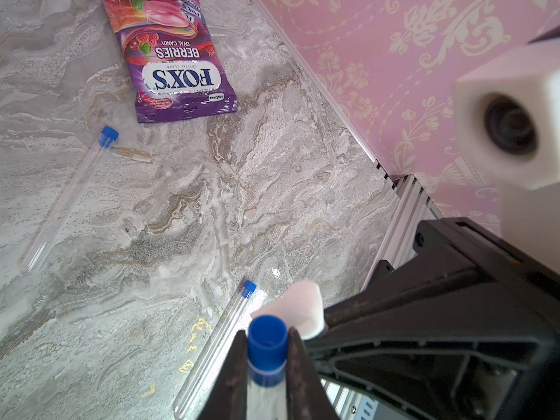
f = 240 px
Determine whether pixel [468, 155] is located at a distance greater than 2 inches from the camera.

Yes

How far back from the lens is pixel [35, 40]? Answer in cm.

24.2 centimeters

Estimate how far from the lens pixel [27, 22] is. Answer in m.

0.240 meters

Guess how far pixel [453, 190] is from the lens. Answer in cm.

54.2 centimeters

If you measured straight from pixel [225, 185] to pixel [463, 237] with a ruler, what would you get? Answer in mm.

273 millimeters

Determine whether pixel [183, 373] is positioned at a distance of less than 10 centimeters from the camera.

No

